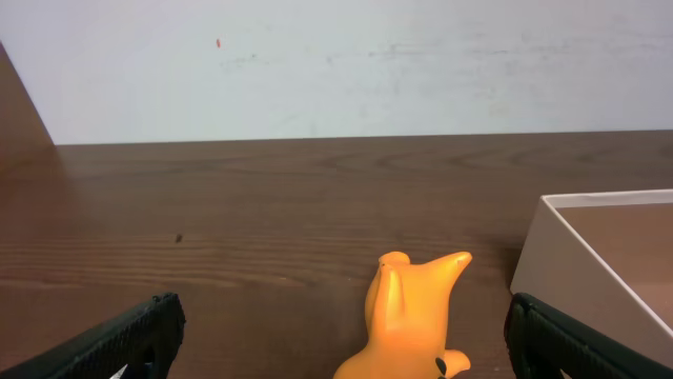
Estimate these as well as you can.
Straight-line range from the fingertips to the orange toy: 11.9 centimeters.
